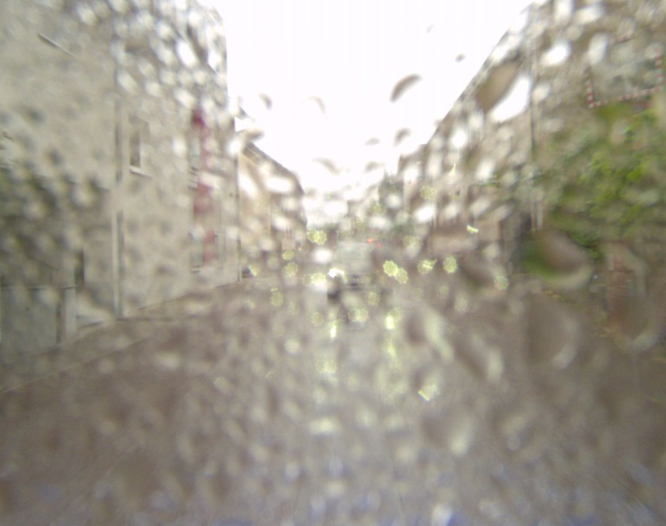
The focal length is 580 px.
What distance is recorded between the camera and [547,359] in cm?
735

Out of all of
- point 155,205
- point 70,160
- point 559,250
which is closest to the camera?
point 70,160

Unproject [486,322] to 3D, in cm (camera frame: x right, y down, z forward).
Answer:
(283, 108, 1074)

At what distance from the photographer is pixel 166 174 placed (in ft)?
48.0

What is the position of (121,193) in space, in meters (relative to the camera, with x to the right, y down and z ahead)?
(-4.39, -1.45, 11.87)

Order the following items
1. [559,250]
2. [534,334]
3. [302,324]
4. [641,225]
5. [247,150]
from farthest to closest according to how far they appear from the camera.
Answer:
[247,150], [559,250], [302,324], [534,334], [641,225]

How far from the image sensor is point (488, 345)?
337 inches

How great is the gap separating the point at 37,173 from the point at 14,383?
3520 millimetres

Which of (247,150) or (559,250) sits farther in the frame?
(247,150)

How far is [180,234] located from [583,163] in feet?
32.9

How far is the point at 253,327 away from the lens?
11248 mm

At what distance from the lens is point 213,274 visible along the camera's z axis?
18.5 m

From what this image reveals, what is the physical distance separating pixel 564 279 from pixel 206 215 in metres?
10.6

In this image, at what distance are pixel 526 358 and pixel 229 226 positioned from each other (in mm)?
14625

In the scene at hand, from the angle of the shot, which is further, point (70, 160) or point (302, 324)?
point (302, 324)

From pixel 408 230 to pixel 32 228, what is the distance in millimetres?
40232

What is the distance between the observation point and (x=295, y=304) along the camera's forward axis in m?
14.9

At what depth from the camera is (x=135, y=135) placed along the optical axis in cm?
1359

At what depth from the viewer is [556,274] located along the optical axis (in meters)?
13.2

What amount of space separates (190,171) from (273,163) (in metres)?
13.3

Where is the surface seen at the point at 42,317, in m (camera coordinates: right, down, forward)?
(-4.87, 0.90, 9.69)

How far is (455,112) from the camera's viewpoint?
993 inches
